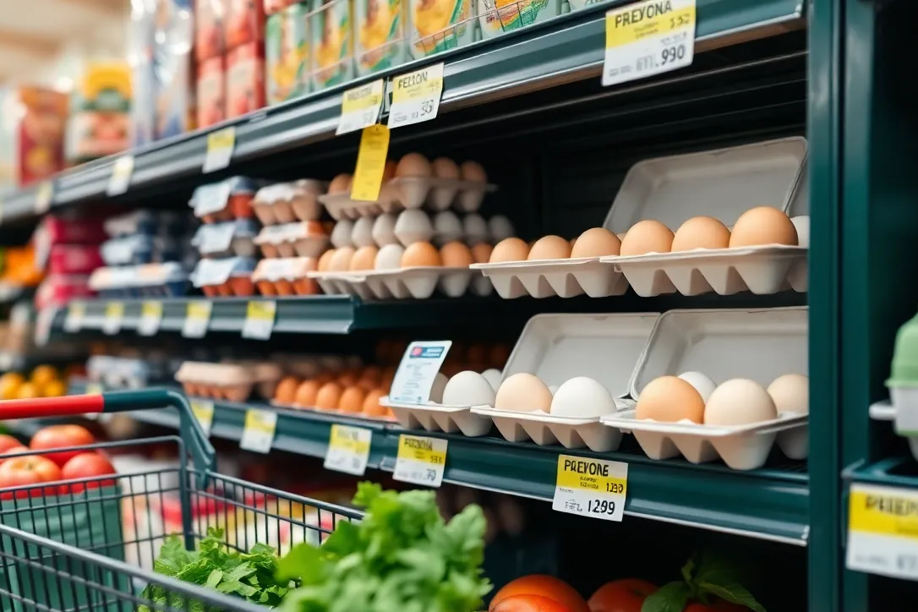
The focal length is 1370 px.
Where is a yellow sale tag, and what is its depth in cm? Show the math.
Pixel: (370, 162)
Edge pixels: (363, 199), (379, 124)
Size in the image = √((379 - 363)² + (199 - 124)²) = 77 px
Real size ≈ 6.7 cm
Depth = focal length · real size / size in the image = 1370 · 6.7 / 77 = 119.2 cm
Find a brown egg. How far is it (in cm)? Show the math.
Pixel: (669, 401)
Edge pixels: (638, 400), (704, 402)
Size in the image = √((704 - 638)² + (402 - 400)²) = 66 px
Real size ≈ 4.5 cm
Depth = focal length · real size / size in the image = 1370 · 4.5 / 66 = 93.4 cm
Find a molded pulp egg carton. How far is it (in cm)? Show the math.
Pixel: (722, 363)
Edge pixels: (639, 441), (808, 319)
Size in the image = √((808 - 639)² + (441 - 319)²) = 208 px
Real size ≈ 16.2 cm
Depth = focal length · real size / size in the image = 1370 · 16.2 / 208 = 106.7 cm
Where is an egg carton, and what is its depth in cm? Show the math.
Pixel: (718, 439)
Edge pixels: (600, 421), (808, 443)
Size in the image = √((808 - 600)² + (443 - 421)²) = 209 px
Real size ≈ 14.0 cm
Depth = focal length · real size / size in the image = 1370 · 14.0 / 209 = 91.8 cm
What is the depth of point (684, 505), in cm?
92.8
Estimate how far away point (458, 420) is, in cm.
107.7
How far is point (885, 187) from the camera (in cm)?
86.0
